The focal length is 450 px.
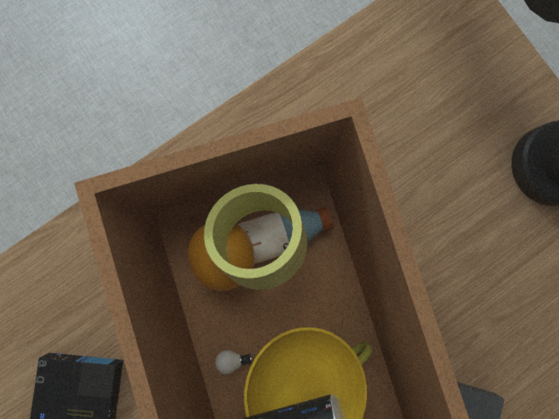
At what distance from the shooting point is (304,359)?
1.688 feet

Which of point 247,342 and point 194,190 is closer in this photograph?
point 194,190

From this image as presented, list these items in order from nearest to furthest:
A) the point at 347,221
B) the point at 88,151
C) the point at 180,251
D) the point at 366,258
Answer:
the point at 366,258, the point at 347,221, the point at 180,251, the point at 88,151

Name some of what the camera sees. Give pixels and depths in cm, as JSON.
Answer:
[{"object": "bulb", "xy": [230, 362], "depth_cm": 56.3}, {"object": "block", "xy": [481, 402], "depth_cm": 57.5}, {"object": "bowl", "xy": [305, 372], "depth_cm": 51.2}]

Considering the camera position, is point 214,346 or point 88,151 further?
point 88,151

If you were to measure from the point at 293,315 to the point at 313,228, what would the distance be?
123 millimetres

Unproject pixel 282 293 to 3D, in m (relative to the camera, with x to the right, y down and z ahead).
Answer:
(0.004, 0.112, 0.600)

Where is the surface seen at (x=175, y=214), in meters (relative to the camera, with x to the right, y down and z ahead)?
(-0.138, 0.006, 0.604)

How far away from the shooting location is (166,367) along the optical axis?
44.1 centimetres

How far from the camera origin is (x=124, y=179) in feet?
1.276

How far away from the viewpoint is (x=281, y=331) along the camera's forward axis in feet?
1.955

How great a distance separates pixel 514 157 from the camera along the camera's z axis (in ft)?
2.030

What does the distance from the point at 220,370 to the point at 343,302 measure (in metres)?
0.181

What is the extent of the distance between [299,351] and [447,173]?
0.315 metres

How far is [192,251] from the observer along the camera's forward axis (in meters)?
0.483

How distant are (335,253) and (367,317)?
94 millimetres

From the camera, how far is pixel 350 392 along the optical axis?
508 mm

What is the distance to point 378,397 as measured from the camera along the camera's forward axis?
1.945ft
